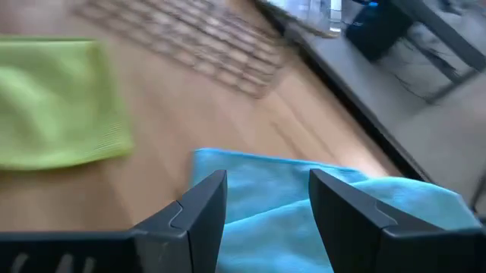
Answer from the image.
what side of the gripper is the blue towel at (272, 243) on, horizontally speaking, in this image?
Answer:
right
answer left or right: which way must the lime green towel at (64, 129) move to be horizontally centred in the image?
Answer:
right
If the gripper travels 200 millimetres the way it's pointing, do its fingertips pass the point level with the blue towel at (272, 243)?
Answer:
yes
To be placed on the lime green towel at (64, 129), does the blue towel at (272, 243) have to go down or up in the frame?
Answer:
up
